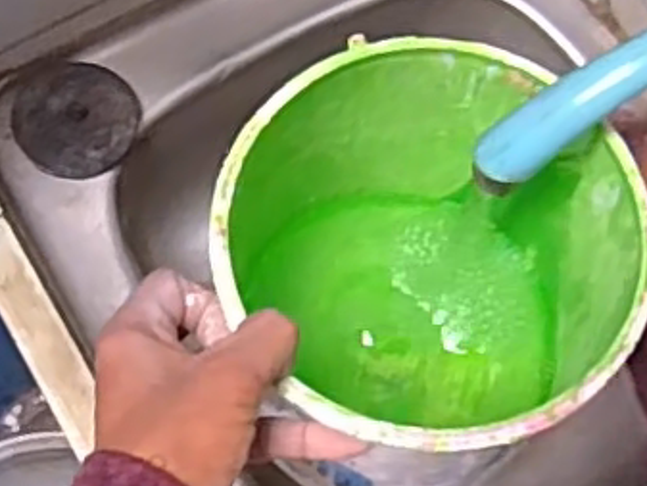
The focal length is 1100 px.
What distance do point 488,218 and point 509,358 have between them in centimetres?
7.8

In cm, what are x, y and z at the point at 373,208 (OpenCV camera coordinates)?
(2.8, -1.9, 61.4)

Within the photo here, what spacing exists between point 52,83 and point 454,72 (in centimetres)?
30.7

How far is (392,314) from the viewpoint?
608mm

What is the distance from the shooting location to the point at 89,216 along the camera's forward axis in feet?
2.250

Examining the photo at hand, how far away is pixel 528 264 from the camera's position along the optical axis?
0.599 m

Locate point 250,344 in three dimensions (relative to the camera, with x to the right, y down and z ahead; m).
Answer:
(-0.026, 0.037, 0.396)

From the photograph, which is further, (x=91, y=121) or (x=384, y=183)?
(x=91, y=121)

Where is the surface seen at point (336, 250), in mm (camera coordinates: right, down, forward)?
(8, 4, 619)

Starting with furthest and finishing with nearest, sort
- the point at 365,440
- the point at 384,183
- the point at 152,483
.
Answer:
the point at 384,183 → the point at 365,440 → the point at 152,483

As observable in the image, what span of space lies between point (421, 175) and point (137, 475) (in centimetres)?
30.0

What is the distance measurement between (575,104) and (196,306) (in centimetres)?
16.9

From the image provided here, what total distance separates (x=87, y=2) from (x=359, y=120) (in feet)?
0.792

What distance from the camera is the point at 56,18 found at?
0.671 meters

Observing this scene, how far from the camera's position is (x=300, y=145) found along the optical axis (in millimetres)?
515

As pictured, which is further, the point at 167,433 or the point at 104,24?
the point at 104,24

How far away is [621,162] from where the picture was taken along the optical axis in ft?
1.529

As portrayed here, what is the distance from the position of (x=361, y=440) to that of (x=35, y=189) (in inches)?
13.50

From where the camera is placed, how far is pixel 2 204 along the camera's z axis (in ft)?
2.187

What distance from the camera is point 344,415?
1.382ft

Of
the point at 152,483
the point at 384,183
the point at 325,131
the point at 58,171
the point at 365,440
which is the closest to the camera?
the point at 152,483

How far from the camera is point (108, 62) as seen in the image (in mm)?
730

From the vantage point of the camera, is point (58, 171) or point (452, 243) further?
point (58, 171)
